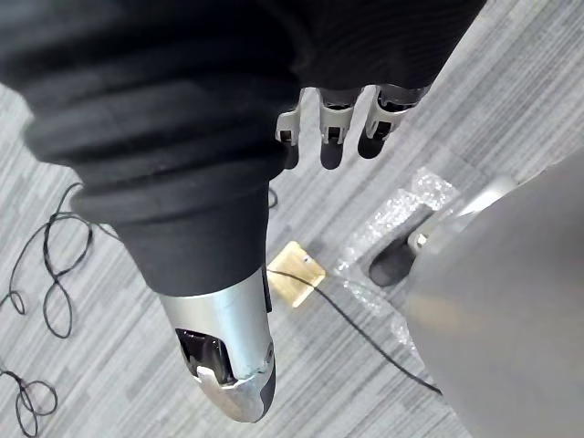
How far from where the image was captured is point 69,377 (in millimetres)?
804

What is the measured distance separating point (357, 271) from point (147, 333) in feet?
1.870

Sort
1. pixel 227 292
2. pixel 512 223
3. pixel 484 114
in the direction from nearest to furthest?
1. pixel 227 292
2. pixel 512 223
3. pixel 484 114

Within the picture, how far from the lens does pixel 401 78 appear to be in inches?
3.86

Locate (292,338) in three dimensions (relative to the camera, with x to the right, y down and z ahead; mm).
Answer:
(15, 241, 615)

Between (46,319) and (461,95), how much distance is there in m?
1.238

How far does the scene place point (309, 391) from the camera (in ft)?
1.967

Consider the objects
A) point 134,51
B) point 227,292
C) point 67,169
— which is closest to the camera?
point 134,51

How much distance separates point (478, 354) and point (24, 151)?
4.187 feet

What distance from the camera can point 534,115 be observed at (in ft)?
1.590

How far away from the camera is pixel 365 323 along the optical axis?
1.877 ft

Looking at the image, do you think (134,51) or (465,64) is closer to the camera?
(134,51)

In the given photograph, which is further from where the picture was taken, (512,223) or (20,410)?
(20,410)

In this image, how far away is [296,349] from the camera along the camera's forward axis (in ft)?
2.008

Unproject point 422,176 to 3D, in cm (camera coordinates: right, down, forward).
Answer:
(26.5, -10.3, 53.4)

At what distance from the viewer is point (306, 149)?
0.606 meters

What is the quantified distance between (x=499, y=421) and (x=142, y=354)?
807 millimetres

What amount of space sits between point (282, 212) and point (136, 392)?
0.624m

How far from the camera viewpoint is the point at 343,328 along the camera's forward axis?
585 mm

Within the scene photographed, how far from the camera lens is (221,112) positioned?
0.050 meters

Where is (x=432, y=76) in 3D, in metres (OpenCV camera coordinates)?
(0.054, -0.057, 0.102)

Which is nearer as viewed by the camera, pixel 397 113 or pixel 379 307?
pixel 397 113

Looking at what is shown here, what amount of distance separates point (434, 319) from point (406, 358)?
439 millimetres
